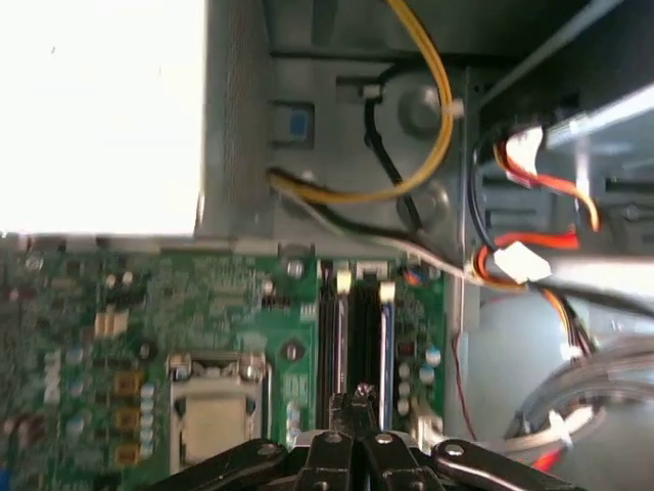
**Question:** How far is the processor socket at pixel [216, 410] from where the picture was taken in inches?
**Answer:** 8.1 inches

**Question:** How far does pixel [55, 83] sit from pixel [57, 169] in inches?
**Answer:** 0.6 inches

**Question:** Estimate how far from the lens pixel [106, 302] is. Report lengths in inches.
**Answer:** 8.0 inches

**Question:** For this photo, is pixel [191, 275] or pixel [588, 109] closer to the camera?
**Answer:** pixel [588, 109]

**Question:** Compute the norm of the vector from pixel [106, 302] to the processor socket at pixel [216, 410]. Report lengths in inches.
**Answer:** 3.1 inches

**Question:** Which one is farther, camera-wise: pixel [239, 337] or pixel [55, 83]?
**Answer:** pixel [239, 337]

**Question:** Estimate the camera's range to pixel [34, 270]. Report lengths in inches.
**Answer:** 8.1 inches

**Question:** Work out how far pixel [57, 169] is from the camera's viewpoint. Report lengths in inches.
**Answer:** 2.6 inches

